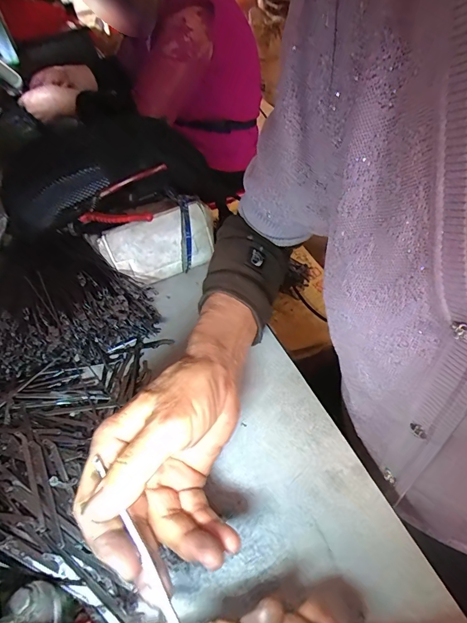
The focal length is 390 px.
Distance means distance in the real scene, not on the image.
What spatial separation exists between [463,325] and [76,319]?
32.5cm

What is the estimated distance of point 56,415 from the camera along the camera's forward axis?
336mm

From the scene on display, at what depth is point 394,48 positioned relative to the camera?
0.18 m

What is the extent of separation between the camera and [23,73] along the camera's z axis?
2.781ft

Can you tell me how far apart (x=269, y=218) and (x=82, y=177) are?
25.7 centimetres

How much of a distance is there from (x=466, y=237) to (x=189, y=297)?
32.0 centimetres

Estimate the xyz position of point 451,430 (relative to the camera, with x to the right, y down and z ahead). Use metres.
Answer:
(0.120, 0.066, 0.214)

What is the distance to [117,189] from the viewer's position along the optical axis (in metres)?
0.47

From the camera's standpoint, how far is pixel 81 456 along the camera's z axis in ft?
0.99

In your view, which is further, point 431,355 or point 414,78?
point 431,355

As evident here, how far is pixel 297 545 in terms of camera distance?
25.7 cm

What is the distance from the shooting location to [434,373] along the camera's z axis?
0.21 meters

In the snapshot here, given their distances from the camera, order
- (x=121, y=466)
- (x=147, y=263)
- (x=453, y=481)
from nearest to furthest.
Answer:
1. (x=121, y=466)
2. (x=453, y=481)
3. (x=147, y=263)

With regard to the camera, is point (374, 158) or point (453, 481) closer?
point (374, 158)

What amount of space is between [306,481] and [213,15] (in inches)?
33.27

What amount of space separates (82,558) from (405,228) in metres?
0.28

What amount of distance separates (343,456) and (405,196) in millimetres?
196

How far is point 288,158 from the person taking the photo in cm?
25.4

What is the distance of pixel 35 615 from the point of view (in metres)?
0.22

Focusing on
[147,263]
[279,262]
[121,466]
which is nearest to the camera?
[121,466]

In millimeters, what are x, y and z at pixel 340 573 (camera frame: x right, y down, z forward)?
(67, 165, 242)

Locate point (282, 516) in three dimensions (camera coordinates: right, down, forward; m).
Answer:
(0.034, 0.144, 0.270)

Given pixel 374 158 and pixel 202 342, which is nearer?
pixel 374 158
